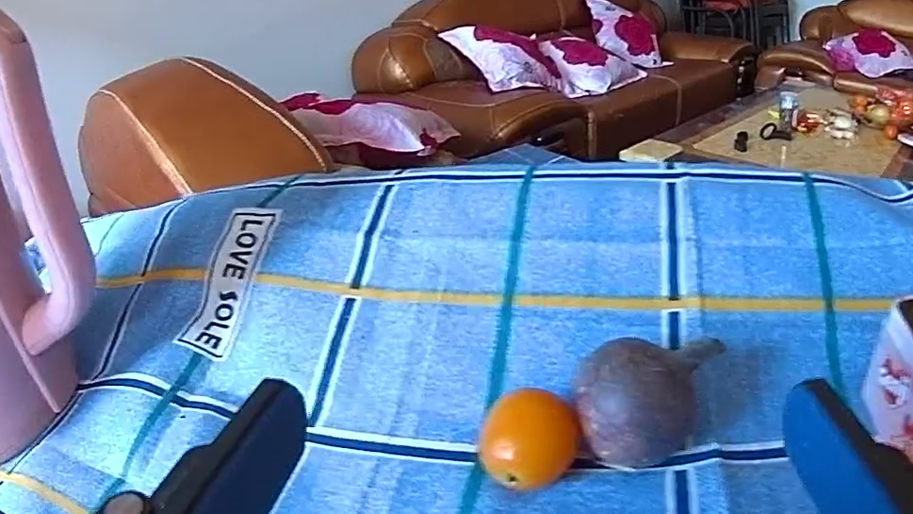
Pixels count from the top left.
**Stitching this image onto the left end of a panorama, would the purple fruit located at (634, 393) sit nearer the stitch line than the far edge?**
yes

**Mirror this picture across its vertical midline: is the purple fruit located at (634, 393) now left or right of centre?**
left

